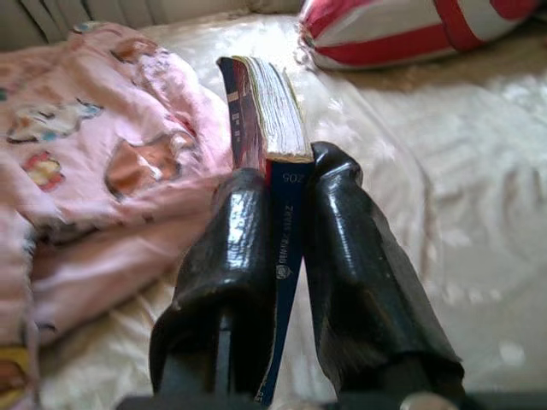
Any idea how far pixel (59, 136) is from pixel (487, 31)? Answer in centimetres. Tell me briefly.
The distance from pixel (59, 136) to pixel (487, 31) is 97cm.
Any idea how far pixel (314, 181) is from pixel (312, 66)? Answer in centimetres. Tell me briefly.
The distance from pixel (314, 181) to pixel (312, 66) is 86cm.
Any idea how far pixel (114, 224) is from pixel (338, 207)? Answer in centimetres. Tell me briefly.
The distance from pixel (114, 224) to pixel (338, 207) is 42cm.
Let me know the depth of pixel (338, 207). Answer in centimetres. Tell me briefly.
Pixel (338, 207) sits 7cm from the camera.
